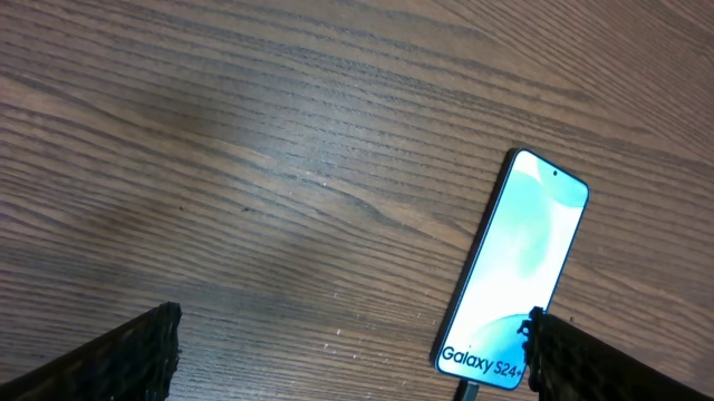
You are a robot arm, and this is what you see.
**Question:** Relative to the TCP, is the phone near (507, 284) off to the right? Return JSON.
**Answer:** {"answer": true}

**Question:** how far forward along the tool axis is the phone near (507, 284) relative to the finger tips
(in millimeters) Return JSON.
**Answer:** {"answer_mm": 123}

